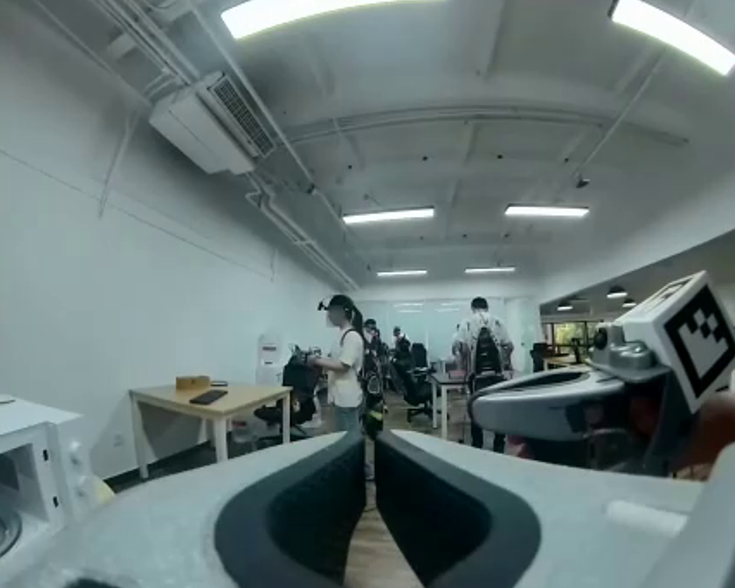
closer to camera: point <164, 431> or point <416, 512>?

Closer: point <416, 512>

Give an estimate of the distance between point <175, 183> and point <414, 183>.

Approximately 3.21 m.

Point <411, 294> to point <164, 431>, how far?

Close to 5.10 m.

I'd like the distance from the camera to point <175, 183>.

2.12 m from the camera.

